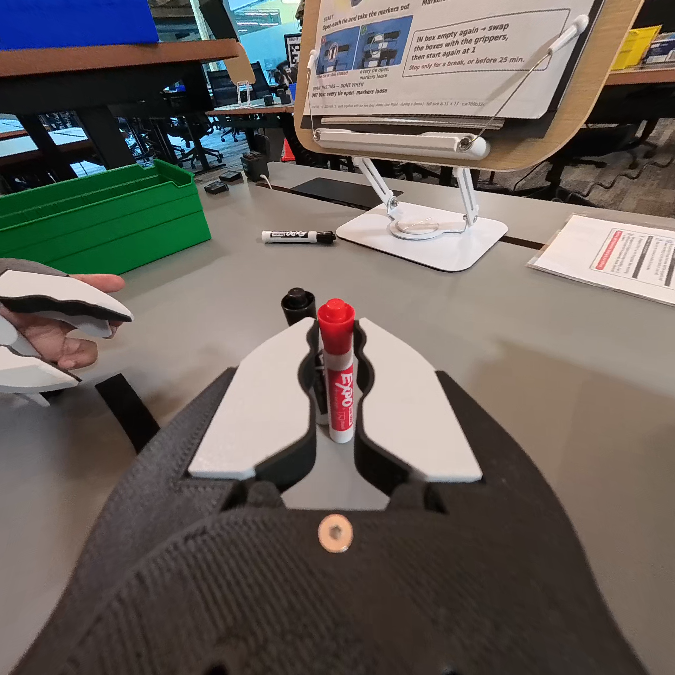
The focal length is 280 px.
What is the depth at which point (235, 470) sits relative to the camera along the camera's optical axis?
0.211ft

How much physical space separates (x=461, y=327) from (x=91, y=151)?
82.82 inches

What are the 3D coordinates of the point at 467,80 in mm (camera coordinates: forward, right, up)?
(246, 113, 223)

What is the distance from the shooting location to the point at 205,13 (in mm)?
2059

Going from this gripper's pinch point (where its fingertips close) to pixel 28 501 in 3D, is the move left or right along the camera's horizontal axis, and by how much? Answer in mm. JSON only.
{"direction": "left", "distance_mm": 222}

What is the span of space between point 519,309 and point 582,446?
0.485 ft

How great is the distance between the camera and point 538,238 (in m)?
0.399

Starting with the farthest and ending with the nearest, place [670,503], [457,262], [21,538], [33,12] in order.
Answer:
[33,12] → [457,262] → [21,538] → [670,503]

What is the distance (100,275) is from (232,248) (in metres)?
0.249

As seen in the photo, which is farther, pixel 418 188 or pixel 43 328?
pixel 418 188

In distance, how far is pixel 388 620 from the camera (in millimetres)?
41

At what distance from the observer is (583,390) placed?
22.4 cm

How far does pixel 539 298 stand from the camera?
12.08 inches

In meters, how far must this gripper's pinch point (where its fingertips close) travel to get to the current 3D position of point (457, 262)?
0.286

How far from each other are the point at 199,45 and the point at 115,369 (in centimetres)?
80.8

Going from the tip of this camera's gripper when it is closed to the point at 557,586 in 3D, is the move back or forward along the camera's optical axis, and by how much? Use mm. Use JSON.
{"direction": "back", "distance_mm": 98}

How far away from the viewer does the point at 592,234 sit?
0.386 m

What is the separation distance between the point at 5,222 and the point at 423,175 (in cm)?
284.0

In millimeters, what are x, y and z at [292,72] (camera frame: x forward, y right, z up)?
(2730, -435, 2553)

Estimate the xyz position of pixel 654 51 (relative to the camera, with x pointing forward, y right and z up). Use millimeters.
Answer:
(1059, 1184, 1071)

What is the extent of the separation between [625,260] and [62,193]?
84.5 centimetres

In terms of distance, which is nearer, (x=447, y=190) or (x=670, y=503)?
(x=670, y=503)

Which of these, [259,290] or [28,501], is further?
[259,290]

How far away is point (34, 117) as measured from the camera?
119.1 cm

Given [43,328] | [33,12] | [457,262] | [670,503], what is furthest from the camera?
[33,12]

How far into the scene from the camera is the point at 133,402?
25.1cm

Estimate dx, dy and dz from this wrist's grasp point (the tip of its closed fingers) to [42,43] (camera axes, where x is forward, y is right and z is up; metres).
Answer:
(0.380, -0.549, 0.539)
